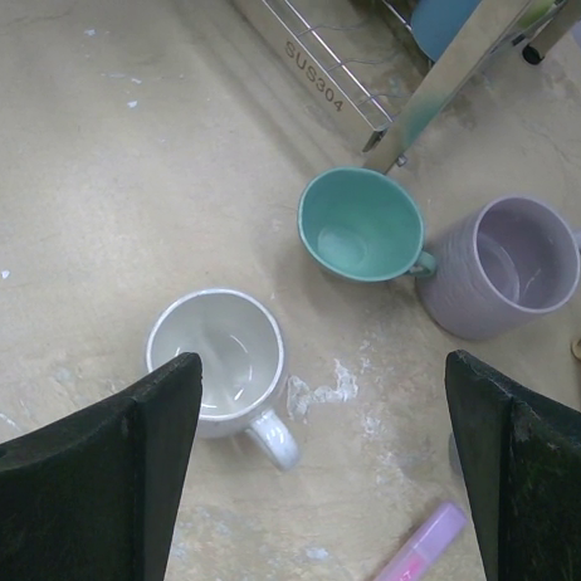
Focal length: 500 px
Prompt: If the white cup at 224,326 were exchanged with the teal cup at 361,225, would the white cup at 224,326 have to travel rightward in the camera's view?
[1] yes [2] no
Response: 1

Prompt: If this photo were rotated 180 degrees, which side of the teal cup at 361,225 would the white cup at 224,326 be on: left or right?
[1] right [2] left
Response: 1

Prompt: Hit the pink cup at 509,260 from its left side, as seen in the image: would it move toward the picture's middle?
[1] yes [2] no
Response: 2

Prompt: If the photo is revealed on screen with an upward wipe, which of the white cup at 224,326 or the teal cup at 361,225 shows up first?
[1] the teal cup [2] the white cup
Response: 2

Prompt: To place a caption next to the pink cup at 509,260 outside the gap between the pink cup at 509,260 and the gripper, should it sit to the left or right of the pink cup at 509,260?
[1] right [2] left
Response: 1

